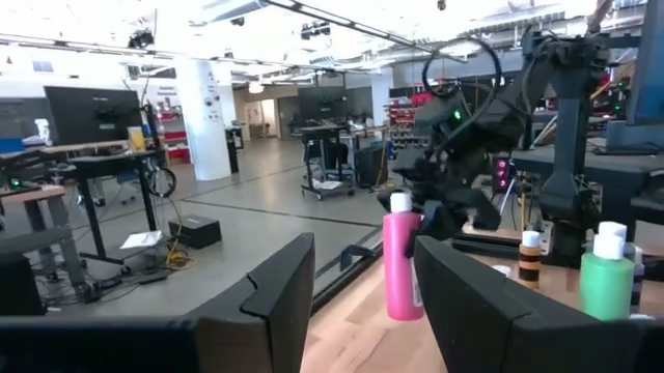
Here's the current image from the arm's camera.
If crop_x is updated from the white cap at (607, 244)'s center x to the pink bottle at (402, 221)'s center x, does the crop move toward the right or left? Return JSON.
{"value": "left"}
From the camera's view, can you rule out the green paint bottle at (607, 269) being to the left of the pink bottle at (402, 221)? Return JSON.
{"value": "yes"}
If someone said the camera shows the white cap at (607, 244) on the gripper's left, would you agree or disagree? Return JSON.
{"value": "disagree"}
